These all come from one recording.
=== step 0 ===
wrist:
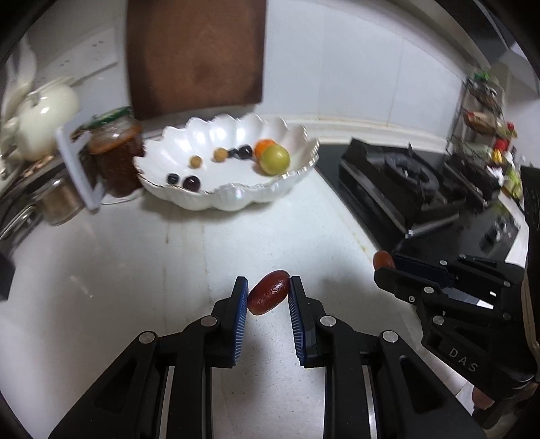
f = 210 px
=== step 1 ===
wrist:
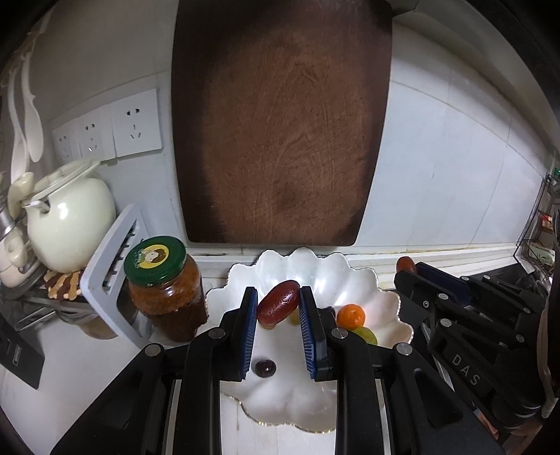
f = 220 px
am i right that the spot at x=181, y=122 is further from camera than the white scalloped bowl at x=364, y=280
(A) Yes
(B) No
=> B
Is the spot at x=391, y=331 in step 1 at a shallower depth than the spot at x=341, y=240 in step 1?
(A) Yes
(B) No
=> A
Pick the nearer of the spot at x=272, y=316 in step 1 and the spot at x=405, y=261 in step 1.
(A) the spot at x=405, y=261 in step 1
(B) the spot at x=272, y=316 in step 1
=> B
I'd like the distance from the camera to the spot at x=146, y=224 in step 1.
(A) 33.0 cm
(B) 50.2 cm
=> A
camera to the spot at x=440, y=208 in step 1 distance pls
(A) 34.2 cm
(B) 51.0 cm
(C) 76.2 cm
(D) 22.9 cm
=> A
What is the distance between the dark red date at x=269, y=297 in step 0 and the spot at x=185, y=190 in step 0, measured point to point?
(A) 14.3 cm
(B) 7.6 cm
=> A
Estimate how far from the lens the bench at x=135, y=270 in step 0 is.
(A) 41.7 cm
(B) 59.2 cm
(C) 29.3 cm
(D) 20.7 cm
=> D
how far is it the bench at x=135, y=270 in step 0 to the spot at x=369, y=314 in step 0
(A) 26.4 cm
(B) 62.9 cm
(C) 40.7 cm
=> A
